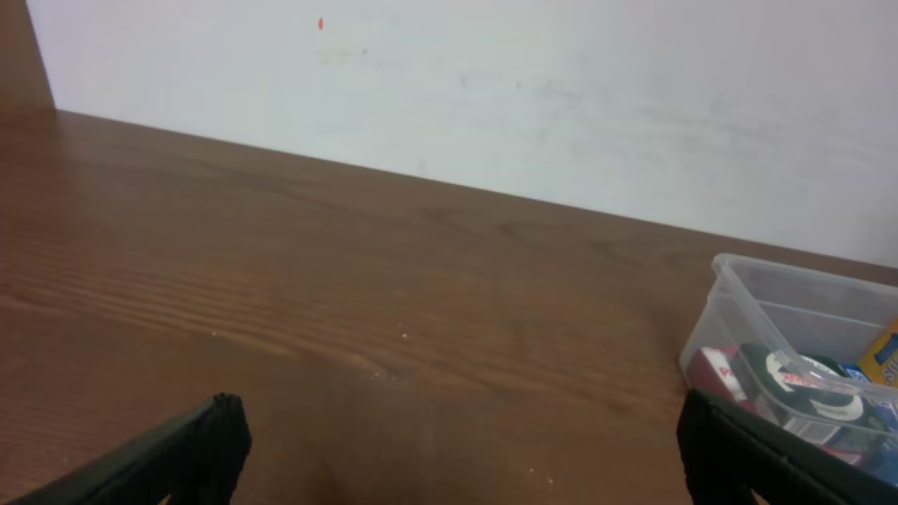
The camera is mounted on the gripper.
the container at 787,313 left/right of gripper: right
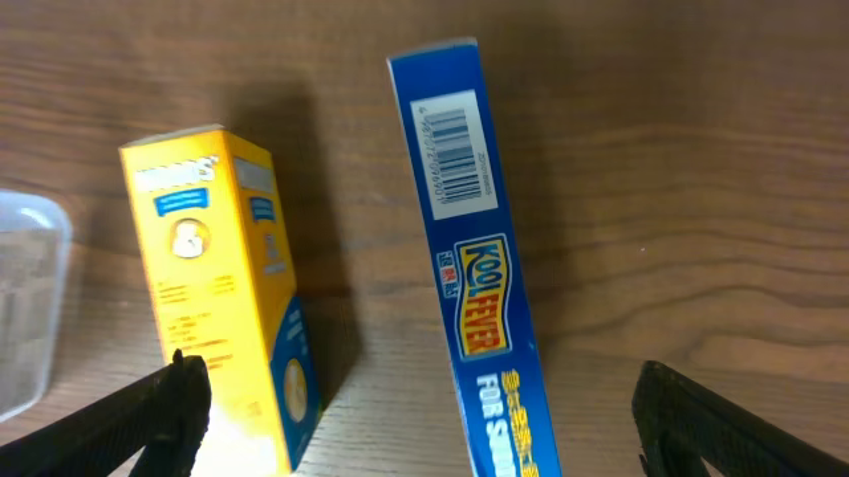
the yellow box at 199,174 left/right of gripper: left
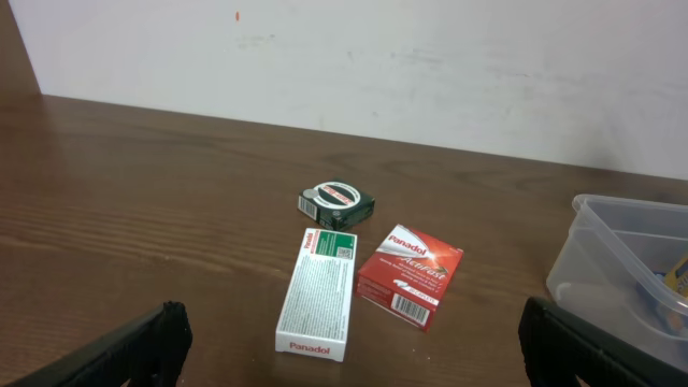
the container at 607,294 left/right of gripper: right
